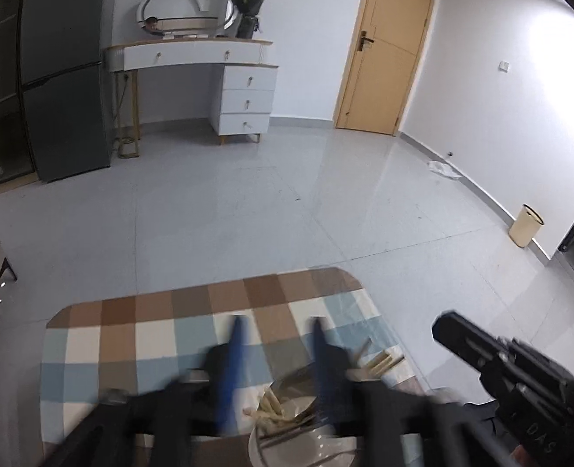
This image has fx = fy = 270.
Please report the distance between the lens and pixel 257,100. Measure in m. Just the number.
Answer: 1.56
Any idea how far pixel 257,100 is from pixel 414,419 (m)? Just the number.
Answer: 1.76
quick check: pixel 463,394 or pixel 389,79 closer to cam?
Answer: pixel 463,394
Checking: how far is pixel 414,419 from my camera right now (m)? Just the number.
Answer: 0.06
Is distance camera to pixel 425,205 smaller than 2 meters? Answer yes or no.
Answer: Yes
